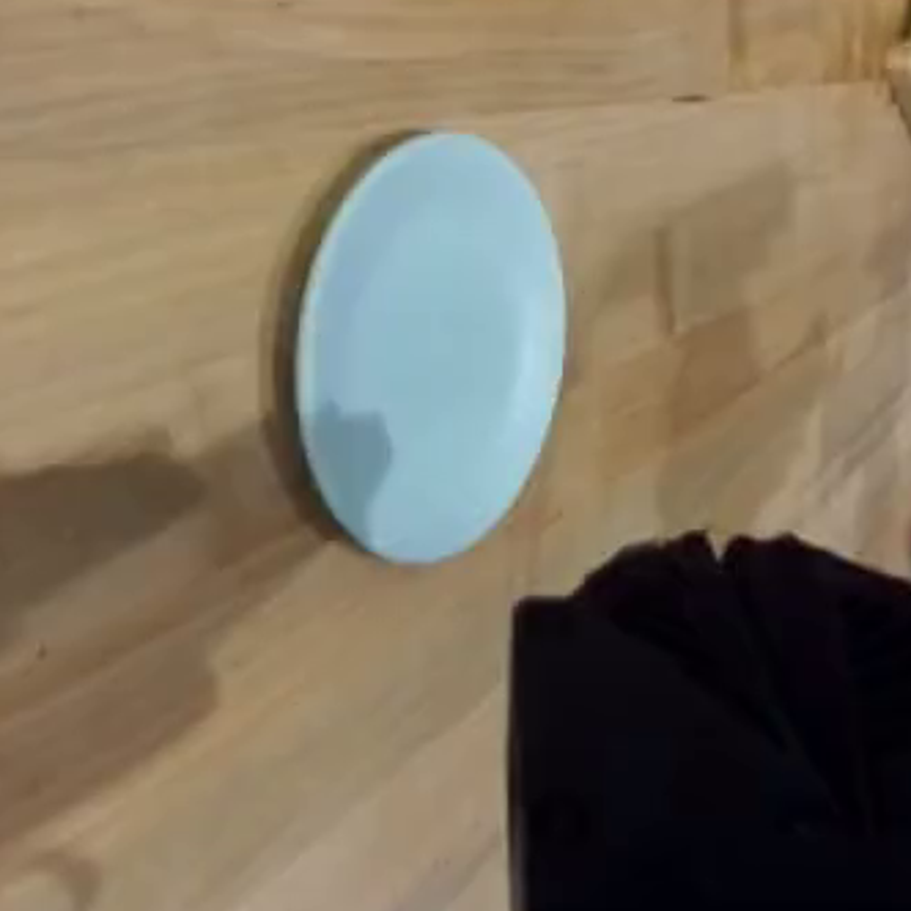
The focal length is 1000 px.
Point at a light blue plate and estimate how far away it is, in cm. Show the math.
Location: (432, 300)
Opposite edges: (430, 135), (430, 561)
Size in the image = 561 - 135 = 426 px
Physical size: about 11.4 cm
Depth = focal length * physical size / size in the image = 1000 * 11.4 / 426 = 26.8 cm
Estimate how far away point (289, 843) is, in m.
0.266
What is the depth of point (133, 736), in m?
0.217
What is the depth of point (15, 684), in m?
0.192
